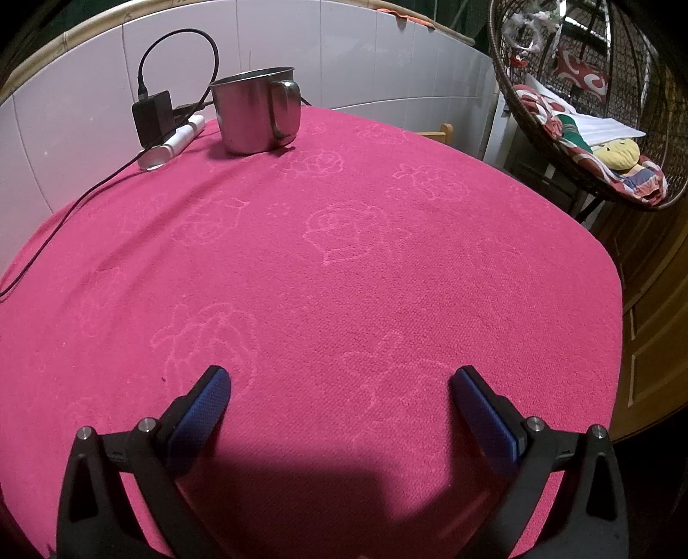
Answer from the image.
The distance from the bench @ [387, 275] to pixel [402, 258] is 0.02 m.
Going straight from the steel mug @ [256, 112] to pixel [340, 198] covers 0.14 m.
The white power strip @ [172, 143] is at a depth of 0.24 m.
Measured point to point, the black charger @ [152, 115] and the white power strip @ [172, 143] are 0.05 m apart.
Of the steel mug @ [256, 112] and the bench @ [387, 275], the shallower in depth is the bench.
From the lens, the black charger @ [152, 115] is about 0.20 m away.
